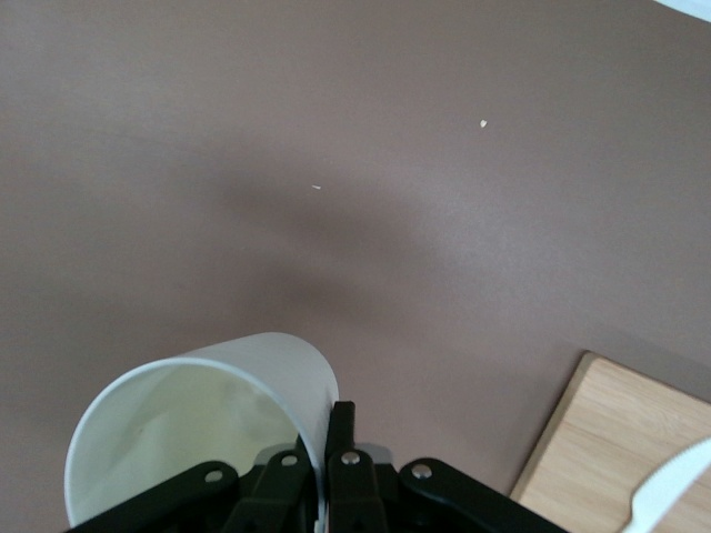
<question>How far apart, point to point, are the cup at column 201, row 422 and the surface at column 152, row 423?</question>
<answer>Approximately 2.7 cm</answer>
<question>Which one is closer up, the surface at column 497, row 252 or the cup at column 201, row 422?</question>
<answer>The cup at column 201, row 422</answer>
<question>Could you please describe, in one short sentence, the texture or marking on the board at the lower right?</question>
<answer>The board has a light wood grain with fine streaks.</answer>
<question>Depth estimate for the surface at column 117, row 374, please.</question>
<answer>Approximately 34.4 cm</answer>
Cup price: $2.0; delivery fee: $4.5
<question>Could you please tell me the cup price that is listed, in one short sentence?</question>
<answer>The listed cup price is $2.0.</answer>
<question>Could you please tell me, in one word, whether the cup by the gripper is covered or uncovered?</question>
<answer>Uncovered</answer>
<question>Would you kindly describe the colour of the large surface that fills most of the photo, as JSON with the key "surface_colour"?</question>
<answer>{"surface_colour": "greyish brown"}</answer>
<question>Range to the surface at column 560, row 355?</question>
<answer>Approximately 31.1 cm</answer>
